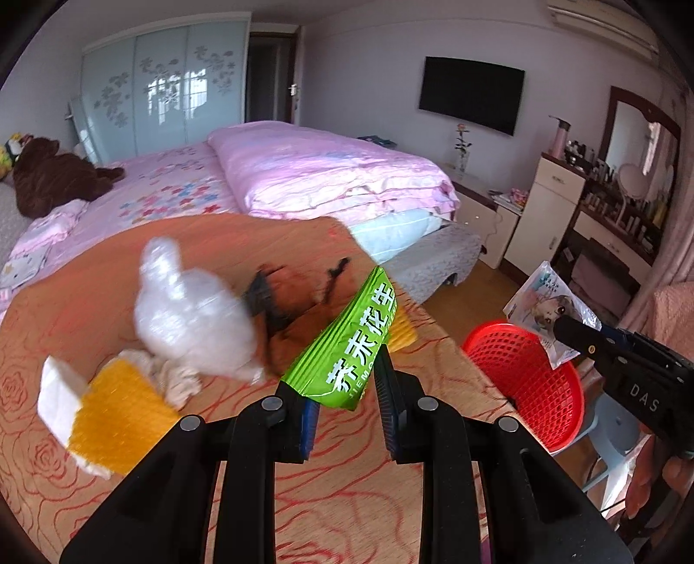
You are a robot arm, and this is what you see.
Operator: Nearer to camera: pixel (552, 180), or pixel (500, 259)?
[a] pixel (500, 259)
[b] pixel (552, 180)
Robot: b
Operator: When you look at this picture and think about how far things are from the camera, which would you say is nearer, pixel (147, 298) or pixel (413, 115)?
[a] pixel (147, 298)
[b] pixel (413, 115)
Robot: a
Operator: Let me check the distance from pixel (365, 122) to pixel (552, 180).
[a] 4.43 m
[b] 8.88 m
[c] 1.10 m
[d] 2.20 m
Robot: d
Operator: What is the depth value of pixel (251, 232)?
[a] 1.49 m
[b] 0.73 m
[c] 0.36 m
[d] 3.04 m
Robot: c
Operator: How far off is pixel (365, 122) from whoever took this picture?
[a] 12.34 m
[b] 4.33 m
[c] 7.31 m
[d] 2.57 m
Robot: d
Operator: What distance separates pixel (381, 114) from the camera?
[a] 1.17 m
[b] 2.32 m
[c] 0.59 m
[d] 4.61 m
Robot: b
